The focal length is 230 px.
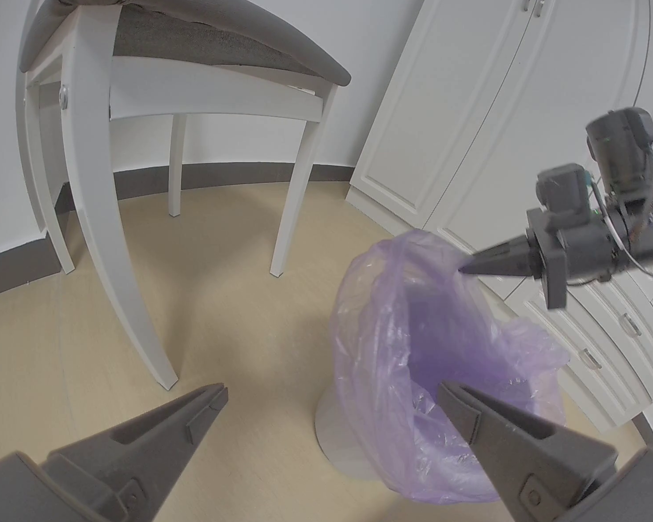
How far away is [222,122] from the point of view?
2.195 ft

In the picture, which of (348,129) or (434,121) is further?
(348,129)

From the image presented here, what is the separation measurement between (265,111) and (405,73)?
0.832 meters

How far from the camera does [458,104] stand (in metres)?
0.625

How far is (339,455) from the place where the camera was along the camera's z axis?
24.9cm

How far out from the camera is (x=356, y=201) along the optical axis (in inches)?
41.16

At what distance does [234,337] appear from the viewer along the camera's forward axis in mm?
387

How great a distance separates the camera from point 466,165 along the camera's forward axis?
671 millimetres

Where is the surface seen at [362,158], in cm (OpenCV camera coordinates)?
(15.8, -44.8, 95.3)

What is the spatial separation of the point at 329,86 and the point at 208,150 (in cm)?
58.2

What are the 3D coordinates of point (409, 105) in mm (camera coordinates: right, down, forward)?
(310, -592, 743)

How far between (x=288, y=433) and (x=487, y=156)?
0.900 metres

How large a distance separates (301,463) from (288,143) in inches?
40.71

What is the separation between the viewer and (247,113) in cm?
19.6

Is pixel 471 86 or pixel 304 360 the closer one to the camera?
pixel 304 360

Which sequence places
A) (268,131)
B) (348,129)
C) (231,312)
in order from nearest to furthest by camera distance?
(231,312)
(268,131)
(348,129)

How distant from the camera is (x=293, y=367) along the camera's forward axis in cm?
38.1

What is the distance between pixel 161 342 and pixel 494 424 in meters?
0.441

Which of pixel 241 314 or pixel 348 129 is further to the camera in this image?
pixel 348 129

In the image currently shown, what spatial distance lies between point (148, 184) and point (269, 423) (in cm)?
76.7

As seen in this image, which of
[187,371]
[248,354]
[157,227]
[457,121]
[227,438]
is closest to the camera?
[227,438]

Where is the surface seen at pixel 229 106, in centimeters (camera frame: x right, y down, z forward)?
(-8.4, -13.5, 16.9)

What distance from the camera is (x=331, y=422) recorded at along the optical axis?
0.262 metres
